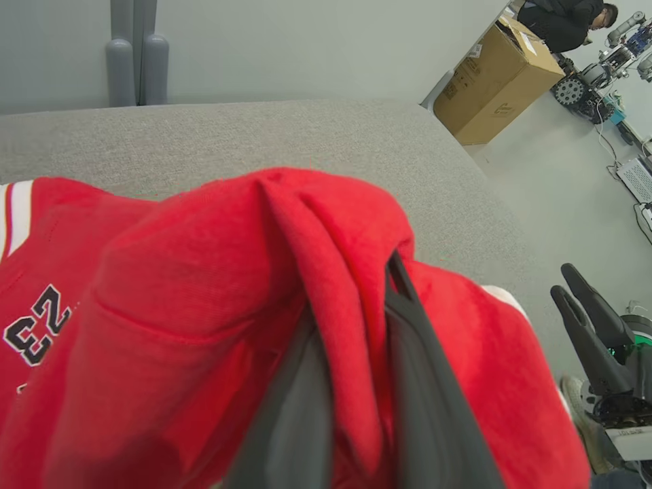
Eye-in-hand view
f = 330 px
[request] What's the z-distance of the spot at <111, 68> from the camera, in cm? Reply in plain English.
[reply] Measured from the camera, the spot at <111, 68> is 54.0 centimetres away.
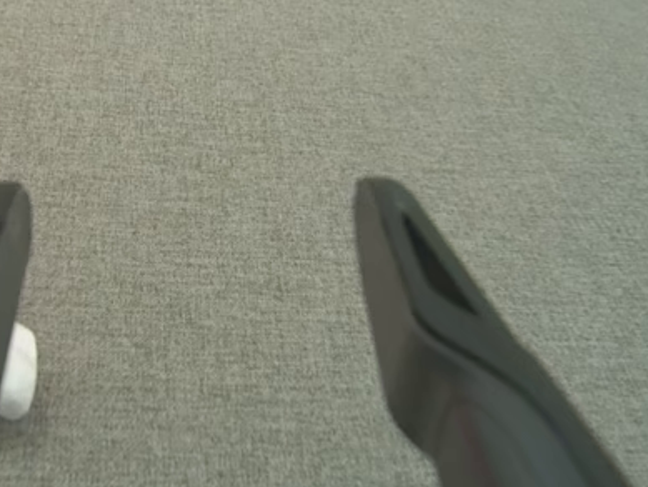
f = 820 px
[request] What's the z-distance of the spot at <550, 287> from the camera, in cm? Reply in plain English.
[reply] Measured from the camera, the spot at <550, 287> is 25.1 centimetres away.
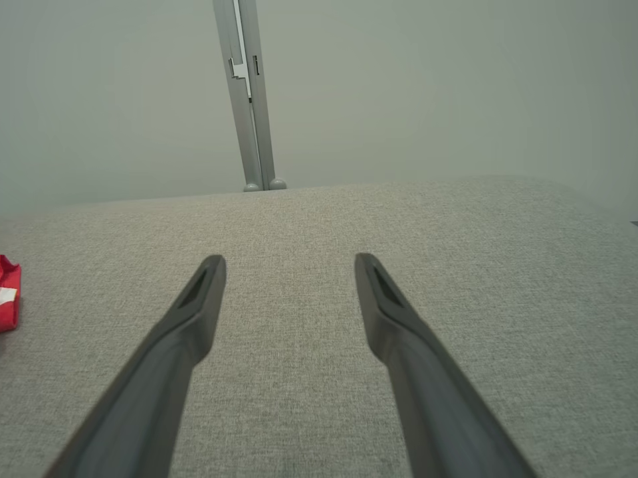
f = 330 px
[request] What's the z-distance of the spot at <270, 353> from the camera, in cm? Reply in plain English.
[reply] Measured from the camera, the spot at <270, 353> is 20.3 centimetres away.
